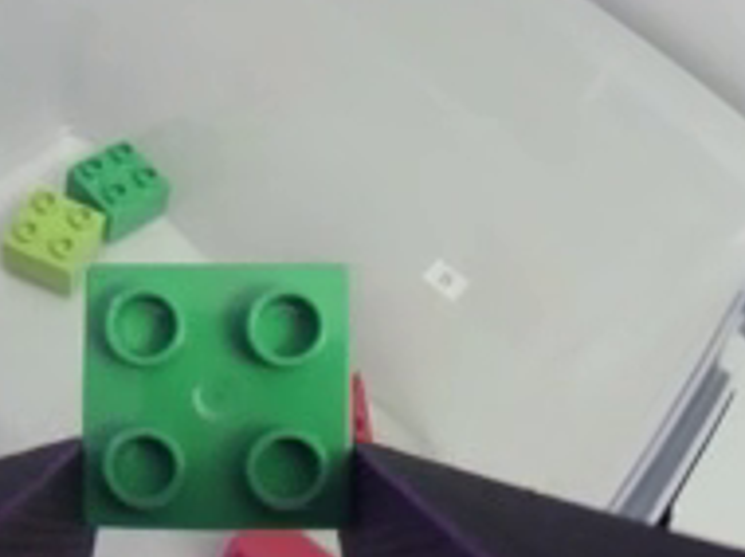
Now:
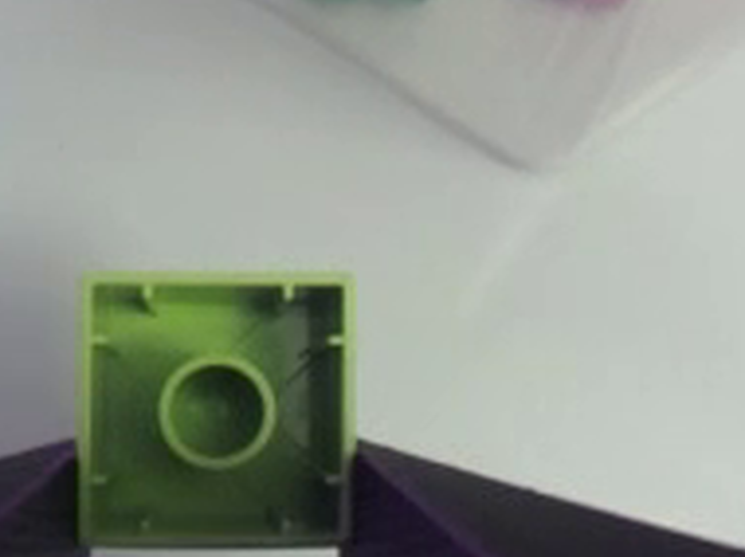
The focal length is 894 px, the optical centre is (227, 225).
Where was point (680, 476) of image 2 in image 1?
out of view
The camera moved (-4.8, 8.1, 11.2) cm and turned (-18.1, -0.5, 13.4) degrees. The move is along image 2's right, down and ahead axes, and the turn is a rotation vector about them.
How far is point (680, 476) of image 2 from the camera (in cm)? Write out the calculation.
Match in image 1: out of view, so can't triangulate
Estimated depth ≈ 17.4 cm
